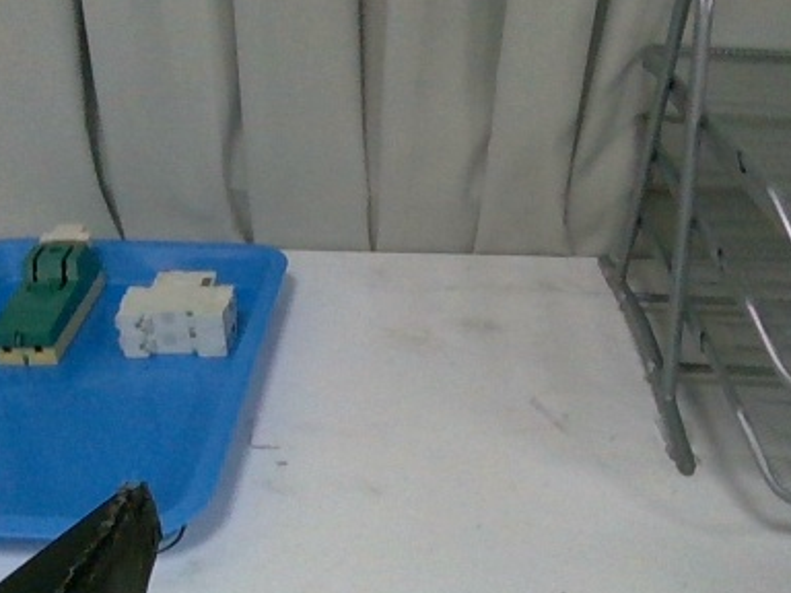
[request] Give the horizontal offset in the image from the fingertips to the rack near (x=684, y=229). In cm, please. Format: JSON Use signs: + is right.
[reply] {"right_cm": 16.1}
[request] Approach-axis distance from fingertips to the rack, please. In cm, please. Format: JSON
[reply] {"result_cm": 37.8}
